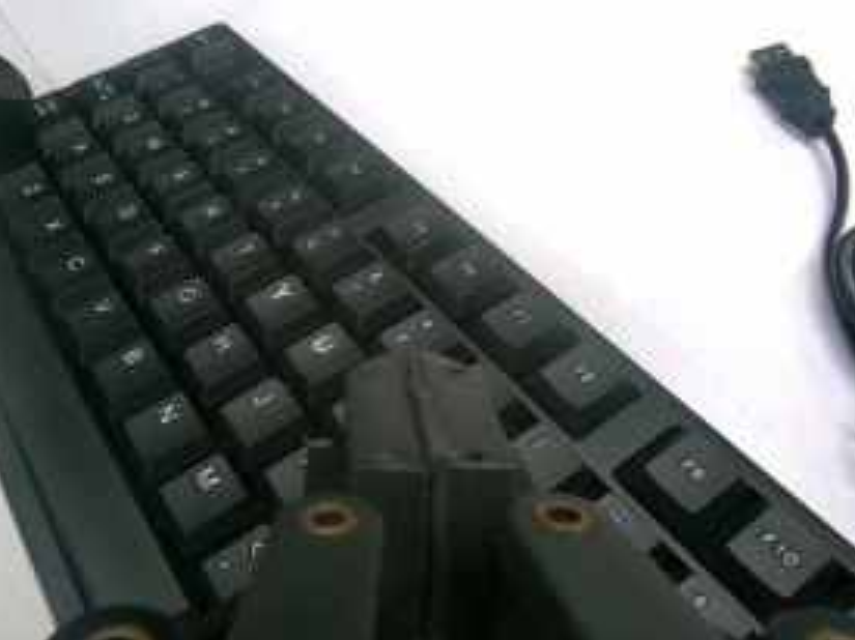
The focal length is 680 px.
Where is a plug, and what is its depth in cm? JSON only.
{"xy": [788, 82], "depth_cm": 22.7}
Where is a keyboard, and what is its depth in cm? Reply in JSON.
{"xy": [188, 256], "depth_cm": 18.1}
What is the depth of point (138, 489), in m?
0.140
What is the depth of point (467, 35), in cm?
26.4
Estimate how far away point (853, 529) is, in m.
0.144
